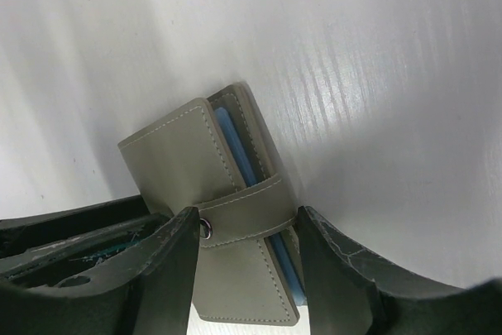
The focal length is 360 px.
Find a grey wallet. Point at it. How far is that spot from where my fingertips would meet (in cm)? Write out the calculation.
Where the fingertips would meet: at (247, 212), depth ≈ 15.0 cm
Grey wallet: at (186, 169), depth ≈ 16.1 cm
Ahead = object depth − fingertip depth = 16.1 − 15.0 = 1.1 cm
Right of the fingertips ≈ -2.8 cm
Down from the fingertips ≈ -1.8 cm
Straight-line distance = √(ahead² + right² + down²) = √(1.1² + (-2.8)² + (-1.8)²) = 3.5 cm
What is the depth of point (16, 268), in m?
0.14
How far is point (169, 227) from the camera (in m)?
0.12
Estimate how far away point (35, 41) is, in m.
0.22
